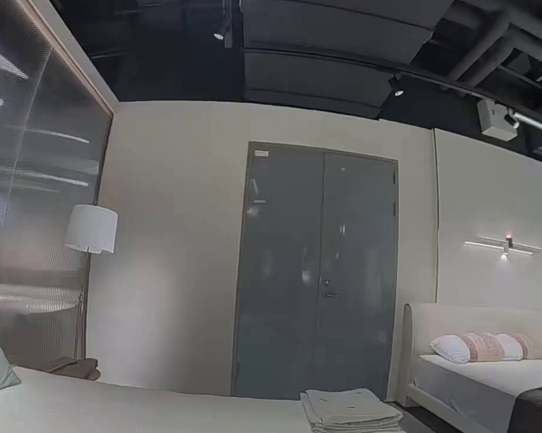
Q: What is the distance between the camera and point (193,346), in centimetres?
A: 265.6
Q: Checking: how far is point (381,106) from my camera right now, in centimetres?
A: 312.1
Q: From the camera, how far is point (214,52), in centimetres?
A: 337.9
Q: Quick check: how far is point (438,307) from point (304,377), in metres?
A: 1.370
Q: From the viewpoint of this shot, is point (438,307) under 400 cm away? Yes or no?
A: Yes
